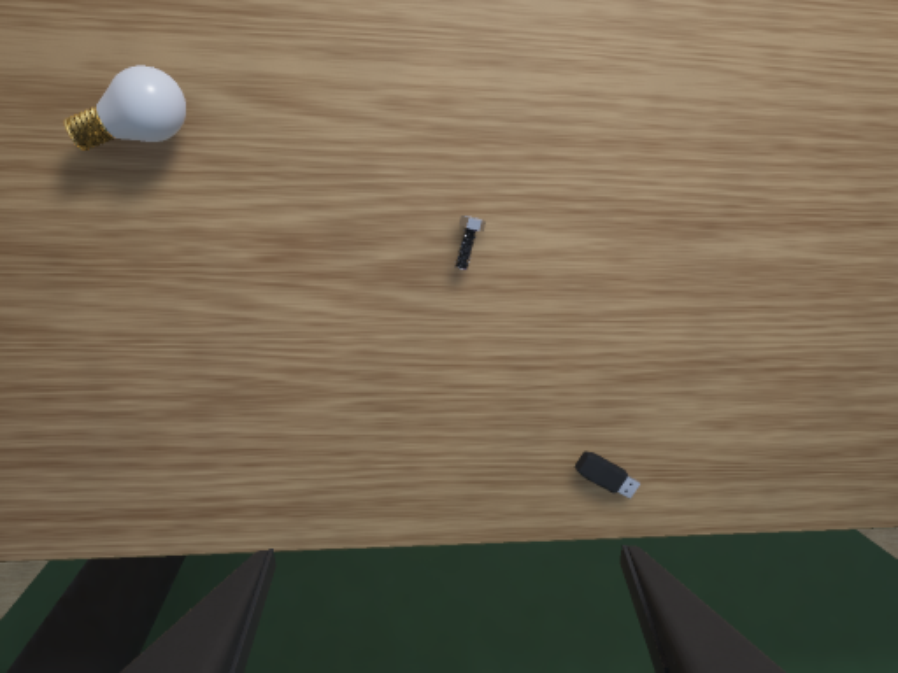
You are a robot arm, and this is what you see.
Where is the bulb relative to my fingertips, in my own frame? 144 millimetres left, 67 millimetres up, 209 millimetres forward.
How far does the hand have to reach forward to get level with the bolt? 237 millimetres.
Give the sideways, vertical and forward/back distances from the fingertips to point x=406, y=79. 20 millimetres left, 76 millimetres up, 260 millimetres forward.
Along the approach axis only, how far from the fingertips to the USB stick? 215 millimetres.
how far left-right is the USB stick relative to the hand 99 millimetres right.
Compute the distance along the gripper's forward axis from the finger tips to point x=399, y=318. 232 millimetres.
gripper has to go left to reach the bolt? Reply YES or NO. NO.
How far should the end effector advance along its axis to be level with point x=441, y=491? 211 millimetres.
